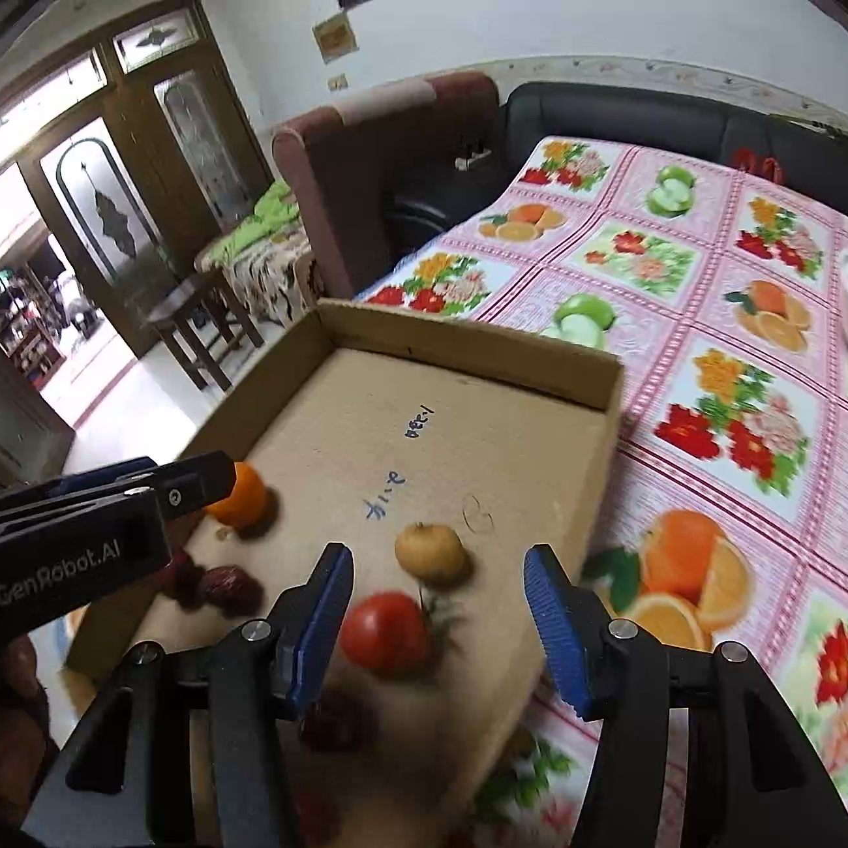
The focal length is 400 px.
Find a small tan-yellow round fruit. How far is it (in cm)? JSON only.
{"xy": [430, 552], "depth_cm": 15.2}
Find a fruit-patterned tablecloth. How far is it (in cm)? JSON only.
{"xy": [751, 405], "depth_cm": 18.2}
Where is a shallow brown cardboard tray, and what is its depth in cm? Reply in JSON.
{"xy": [478, 372], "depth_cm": 23.1}
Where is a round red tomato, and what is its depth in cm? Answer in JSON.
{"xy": [386, 631], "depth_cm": 13.2}
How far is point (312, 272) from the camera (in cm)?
133.6
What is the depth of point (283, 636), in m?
0.074
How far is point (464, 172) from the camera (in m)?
1.174
